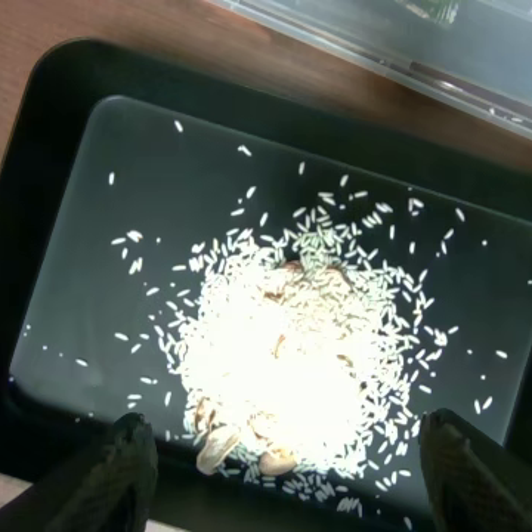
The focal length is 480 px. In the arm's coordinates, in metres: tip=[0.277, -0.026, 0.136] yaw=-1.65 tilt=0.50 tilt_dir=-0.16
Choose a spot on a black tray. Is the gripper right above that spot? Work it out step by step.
Black tray: pixel (526, 288)
Where the gripper would land: (268, 349)
Gap right in the picture ~ 0.130 m
Gap up in the picture ~ 0.030 m
Picture right, in the arm's axes = (cos(yaw), sin(yaw)) = (cos(-1.65), sin(-1.65)) = (-0.079, -0.997)
Picture up, in the arm's axes = (-sin(yaw), cos(yaw)) = (0.997, -0.079)
Move = gap right * picture right + gap up * picture up = 0.130 * (-0.079, -0.997) + 0.030 * (0.997, -0.079) = (0.020, -0.132) m
Target = tip + move = (0.277, -0.026) + (0.020, -0.132) = (0.297, -0.158) m
Distance to move = sqrt(0.020**2 + (-0.132)**2) = 0.134 m
Lined up (within 0.02 m)? 0.134 >= 0.02, so no
